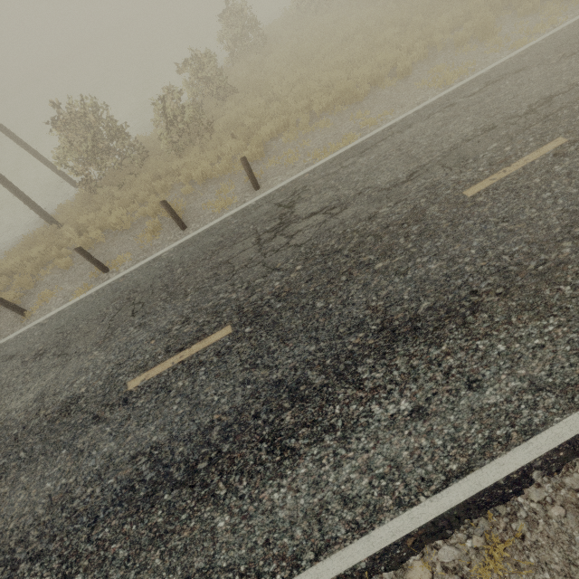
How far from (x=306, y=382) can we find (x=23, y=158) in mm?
28666

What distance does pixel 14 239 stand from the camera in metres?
12.7

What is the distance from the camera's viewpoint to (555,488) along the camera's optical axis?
3.18m

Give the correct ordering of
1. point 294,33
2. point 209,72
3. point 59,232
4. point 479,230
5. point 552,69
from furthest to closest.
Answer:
point 294,33
point 209,72
point 59,232
point 552,69
point 479,230

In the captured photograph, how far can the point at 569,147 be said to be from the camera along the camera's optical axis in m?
5.45

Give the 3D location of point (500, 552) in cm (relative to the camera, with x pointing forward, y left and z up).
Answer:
(300, -219, -272)

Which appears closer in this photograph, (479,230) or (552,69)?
(479,230)

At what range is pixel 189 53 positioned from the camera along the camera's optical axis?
2461cm

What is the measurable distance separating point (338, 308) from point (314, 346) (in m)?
0.80

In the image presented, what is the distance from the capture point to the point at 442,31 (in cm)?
1046

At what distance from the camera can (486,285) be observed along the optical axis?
176 inches

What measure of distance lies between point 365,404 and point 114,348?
5263 mm

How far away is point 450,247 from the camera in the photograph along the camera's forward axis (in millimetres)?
5027

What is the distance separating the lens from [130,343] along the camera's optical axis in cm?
611

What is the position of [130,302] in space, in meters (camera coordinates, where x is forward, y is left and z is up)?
(6.95, 3.81, -0.31)

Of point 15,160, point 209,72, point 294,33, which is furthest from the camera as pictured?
point 15,160

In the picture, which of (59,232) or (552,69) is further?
(59,232)

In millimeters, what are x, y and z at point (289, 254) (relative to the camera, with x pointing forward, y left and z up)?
(6152, 10, 740)

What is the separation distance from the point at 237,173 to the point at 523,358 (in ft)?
28.6

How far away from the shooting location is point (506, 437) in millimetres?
3445

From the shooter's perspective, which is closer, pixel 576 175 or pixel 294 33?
pixel 576 175
